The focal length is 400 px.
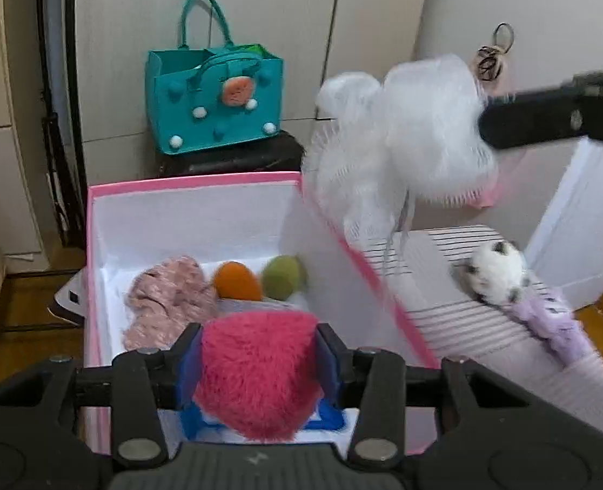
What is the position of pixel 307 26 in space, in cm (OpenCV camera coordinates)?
(2.8, -58.3, 96.9)

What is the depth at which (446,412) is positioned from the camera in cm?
8.2

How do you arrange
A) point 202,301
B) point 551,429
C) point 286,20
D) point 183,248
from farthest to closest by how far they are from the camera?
point 286,20 → point 183,248 → point 202,301 → point 551,429

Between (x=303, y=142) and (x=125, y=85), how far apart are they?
57.6 cm

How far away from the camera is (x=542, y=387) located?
375mm

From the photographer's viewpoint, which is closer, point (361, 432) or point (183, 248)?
point (361, 432)

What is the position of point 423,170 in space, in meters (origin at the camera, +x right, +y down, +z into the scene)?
(0.042, -0.025, 0.133)

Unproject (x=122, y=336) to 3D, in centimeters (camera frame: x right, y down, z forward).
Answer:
(-15.5, 8.2, 32.4)

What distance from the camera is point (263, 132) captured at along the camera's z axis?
92.5 cm

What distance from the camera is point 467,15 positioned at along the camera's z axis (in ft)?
3.226

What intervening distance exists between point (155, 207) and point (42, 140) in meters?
0.966

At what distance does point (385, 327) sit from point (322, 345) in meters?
0.171

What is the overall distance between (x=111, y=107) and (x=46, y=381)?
938mm

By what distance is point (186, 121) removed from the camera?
799 mm

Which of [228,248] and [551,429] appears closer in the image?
[551,429]

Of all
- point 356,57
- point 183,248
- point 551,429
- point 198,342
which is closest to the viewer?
point 551,429

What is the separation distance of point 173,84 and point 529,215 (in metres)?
0.906

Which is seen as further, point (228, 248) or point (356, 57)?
point (356, 57)

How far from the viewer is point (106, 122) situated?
865mm

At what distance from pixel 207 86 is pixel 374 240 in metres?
0.735

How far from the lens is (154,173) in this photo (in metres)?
1.027

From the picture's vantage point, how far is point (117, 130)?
35.20 inches

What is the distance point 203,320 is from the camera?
323mm
